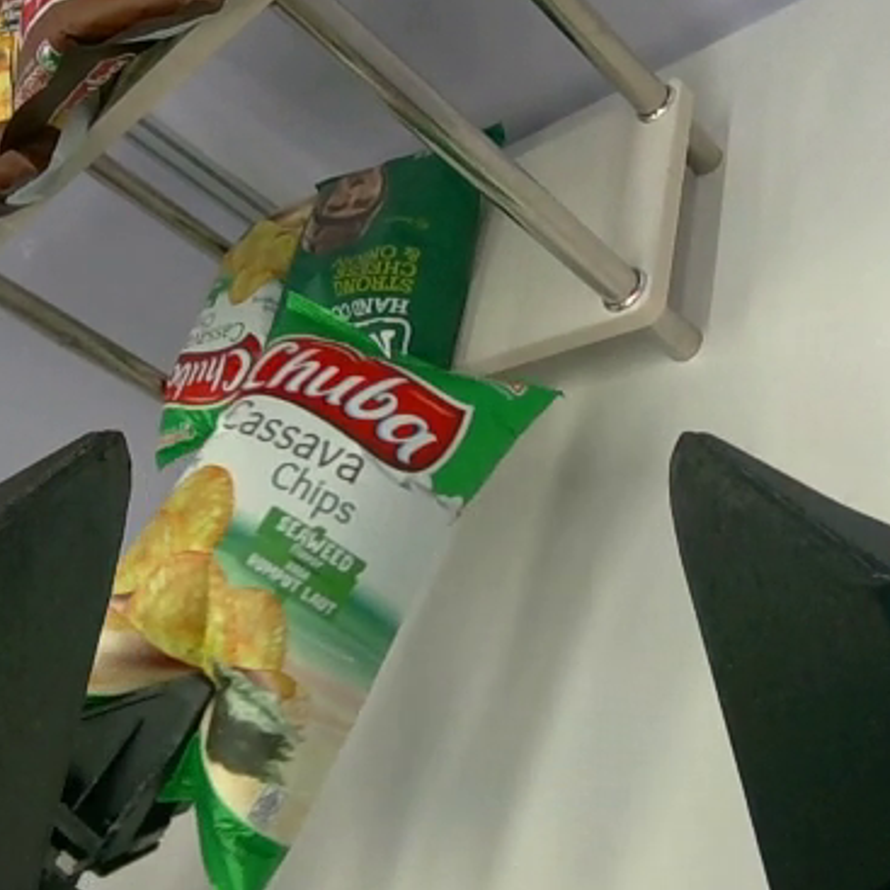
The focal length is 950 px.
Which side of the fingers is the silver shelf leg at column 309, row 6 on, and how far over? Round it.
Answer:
left 4 cm
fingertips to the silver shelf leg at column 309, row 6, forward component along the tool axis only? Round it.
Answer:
32 cm
